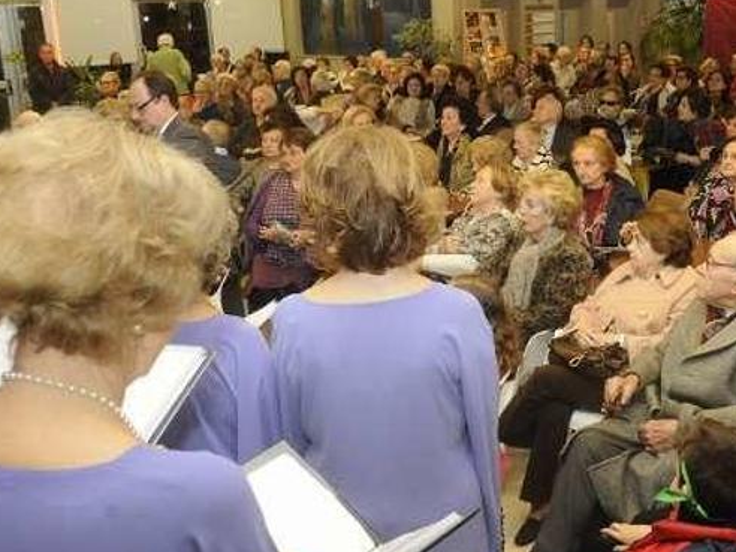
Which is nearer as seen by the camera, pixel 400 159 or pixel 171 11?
pixel 400 159

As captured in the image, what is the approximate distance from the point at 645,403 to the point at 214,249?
2822 mm

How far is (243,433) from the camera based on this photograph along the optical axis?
1973 mm

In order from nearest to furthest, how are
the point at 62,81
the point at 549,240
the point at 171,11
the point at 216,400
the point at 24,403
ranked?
the point at 24,403 < the point at 216,400 < the point at 549,240 < the point at 62,81 < the point at 171,11

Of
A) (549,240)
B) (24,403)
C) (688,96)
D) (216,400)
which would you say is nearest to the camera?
(24,403)

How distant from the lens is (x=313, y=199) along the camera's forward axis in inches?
80.4

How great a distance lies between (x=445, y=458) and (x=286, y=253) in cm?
352

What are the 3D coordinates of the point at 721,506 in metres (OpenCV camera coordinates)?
(0.90, 0.59, 2.49)

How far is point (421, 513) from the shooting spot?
2035 mm

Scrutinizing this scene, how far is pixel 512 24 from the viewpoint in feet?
56.8

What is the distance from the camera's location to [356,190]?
2000 mm

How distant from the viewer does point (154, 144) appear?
117 cm

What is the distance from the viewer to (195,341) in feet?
6.43

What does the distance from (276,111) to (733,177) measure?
10.5ft

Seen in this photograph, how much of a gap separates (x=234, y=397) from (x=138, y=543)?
96cm

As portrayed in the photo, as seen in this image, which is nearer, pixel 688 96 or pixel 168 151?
pixel 168 151

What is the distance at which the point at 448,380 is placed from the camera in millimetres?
1984

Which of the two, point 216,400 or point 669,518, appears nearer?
point 216,400

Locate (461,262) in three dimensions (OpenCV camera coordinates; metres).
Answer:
(0.45, -0.06, 4.83)

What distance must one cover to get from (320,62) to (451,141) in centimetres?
675

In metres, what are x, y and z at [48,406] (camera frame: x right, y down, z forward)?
(-0.32, 0.13, 1.08)

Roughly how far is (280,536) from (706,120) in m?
7.80

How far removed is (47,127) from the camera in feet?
3.75
